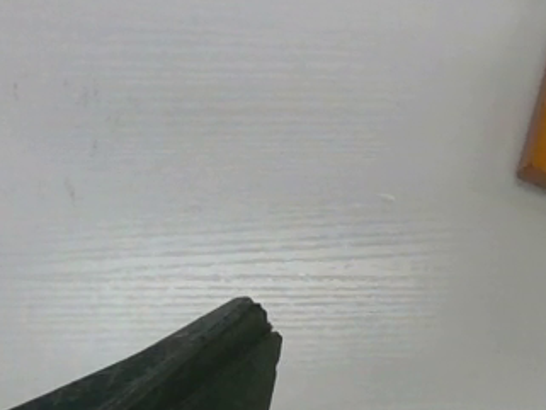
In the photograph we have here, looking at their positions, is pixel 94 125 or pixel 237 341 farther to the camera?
pixel 94 125

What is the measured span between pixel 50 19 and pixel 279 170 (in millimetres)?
116

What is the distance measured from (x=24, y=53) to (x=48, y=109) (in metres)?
0.027

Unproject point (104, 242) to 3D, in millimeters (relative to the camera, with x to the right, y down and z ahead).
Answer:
(-65, 16, 325)

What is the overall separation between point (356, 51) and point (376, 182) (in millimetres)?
63

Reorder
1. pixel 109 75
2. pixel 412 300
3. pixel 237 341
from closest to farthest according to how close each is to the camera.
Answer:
pixel 237 341, pixel 412 300, pixel 109 75

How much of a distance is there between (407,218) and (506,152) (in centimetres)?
5.7

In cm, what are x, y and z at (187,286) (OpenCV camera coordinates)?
(-3.3, 3.4, 31.9)

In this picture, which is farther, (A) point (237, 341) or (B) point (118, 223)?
(B) point (118, 223)

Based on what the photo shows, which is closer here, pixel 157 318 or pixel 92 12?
pixel 157 318

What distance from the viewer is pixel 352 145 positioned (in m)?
0.331

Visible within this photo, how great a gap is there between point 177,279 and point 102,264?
3.0cm

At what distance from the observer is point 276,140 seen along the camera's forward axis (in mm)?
333

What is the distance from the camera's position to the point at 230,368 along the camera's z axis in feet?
0.418

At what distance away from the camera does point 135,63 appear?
0.343 meters

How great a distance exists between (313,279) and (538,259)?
10.1 cm

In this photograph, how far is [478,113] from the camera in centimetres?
33.4

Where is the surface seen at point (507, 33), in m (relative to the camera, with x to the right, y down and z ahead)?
(0.112, -0.083, 0.343)

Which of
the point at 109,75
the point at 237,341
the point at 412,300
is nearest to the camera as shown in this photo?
the point at 237,341

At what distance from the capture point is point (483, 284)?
12.41 inches

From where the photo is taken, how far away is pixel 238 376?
0.431 feet

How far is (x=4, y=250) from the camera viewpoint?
325 millimetres

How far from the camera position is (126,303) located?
0.318m
